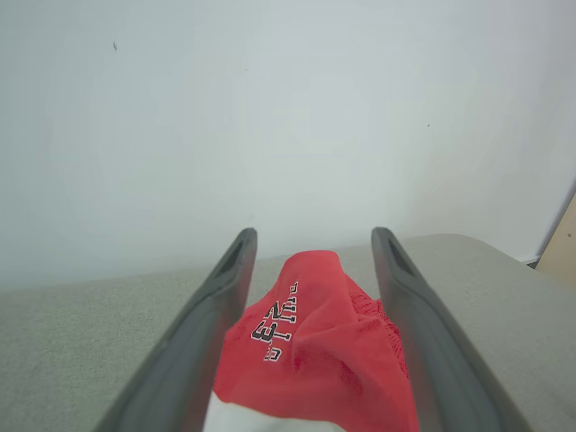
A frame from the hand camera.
Q1. Say which is nearer to the lens: point x=5, y=266 or the red cloth located at x=315, y=335.
A1. The red cloth located at x=315, y=335 sits closer.

Q2. Determine whether point x=131, y=296 is positioned at a distance of less than 250 mm from the camera.
A2. no

Q3. Estimate depth: point x=510, y=224.
A3. Estimated at 919 mm.

Q4. Could you work out the distance between point x=431, y=167 and the red cloth located at x=315, y=335?
A4. ~622 mm

Q5. From this vantage point, how far off is point x=126, y=317?
A5. Approximately 289 mm.

Q6. what is distance of point x=42, y=269 to the camera
A6. Estimated at 433 mm.

Q7. If I'm looking through this camera, how far away is point x=431, y=167?
A7. Roughly 670 mm from the viewpoint.

